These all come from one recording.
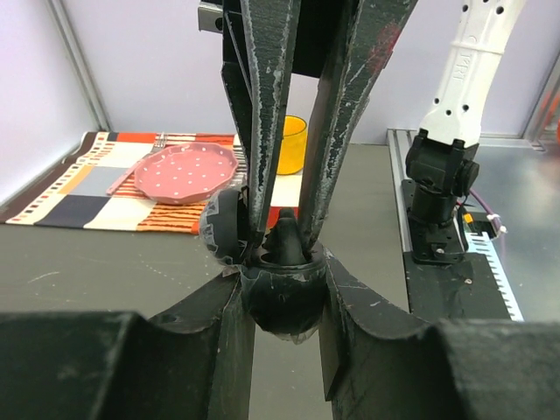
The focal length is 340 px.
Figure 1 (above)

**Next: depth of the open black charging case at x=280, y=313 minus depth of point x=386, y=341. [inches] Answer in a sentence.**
That's about 2.0 in.

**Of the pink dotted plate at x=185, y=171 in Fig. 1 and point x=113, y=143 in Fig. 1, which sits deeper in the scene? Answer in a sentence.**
That's point x=113, y=143 in Fig. 1.

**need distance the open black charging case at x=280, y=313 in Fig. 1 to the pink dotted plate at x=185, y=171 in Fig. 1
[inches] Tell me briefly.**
roughly 24.3 in

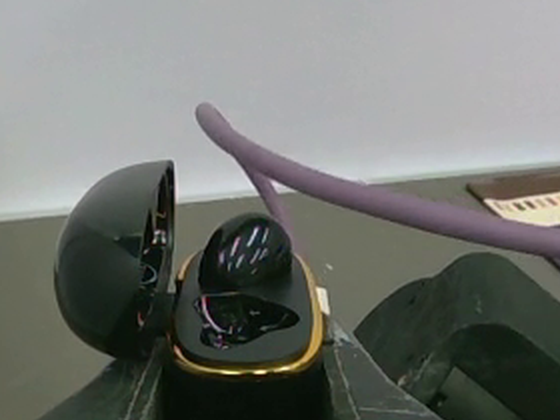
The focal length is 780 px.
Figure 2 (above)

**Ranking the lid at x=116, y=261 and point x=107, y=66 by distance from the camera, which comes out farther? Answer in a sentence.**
Point x=107, y=66 is more distant.

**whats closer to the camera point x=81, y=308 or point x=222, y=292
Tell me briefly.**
Closer: point x=81, y=308

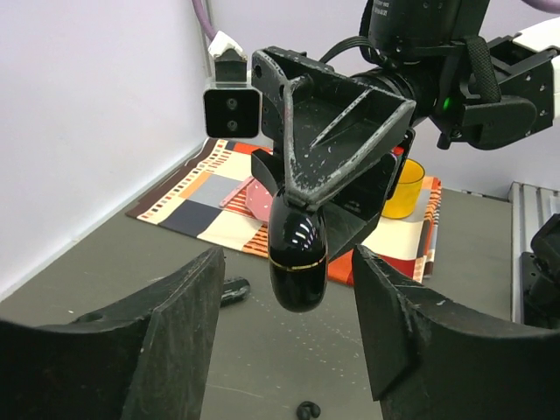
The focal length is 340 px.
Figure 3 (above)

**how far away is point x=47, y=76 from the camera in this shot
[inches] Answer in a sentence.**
It's roughly 21.5 in from the lens.

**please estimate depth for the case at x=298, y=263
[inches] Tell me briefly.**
Looks like 4.9 in.

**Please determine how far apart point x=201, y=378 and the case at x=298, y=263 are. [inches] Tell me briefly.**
Best guess: 2.0 in.

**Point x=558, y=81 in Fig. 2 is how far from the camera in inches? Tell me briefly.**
Around 34.4 in.

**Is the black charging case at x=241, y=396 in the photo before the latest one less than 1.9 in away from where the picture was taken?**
No

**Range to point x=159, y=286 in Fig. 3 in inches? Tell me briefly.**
Close to 3.9 in.

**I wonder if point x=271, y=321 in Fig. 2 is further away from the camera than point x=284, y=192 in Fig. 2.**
No

